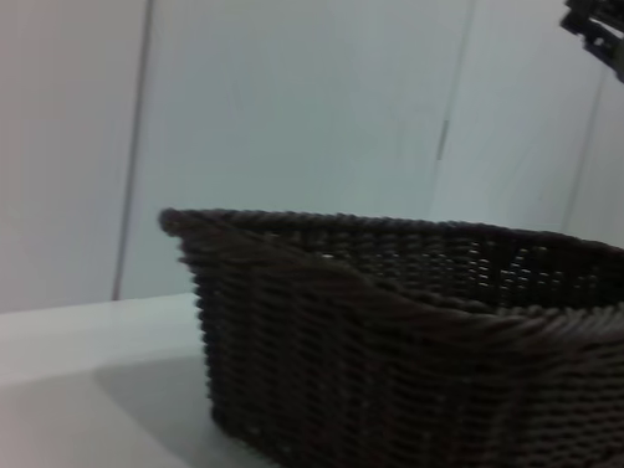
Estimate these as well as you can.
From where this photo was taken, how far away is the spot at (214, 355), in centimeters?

36.8 cm

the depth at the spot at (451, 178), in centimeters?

86.7 cm

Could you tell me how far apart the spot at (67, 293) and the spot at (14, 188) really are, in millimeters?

90 mm

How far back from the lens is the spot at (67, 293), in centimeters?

53.7 cm

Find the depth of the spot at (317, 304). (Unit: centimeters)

30.0 cm

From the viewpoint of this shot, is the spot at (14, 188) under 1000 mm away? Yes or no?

yes

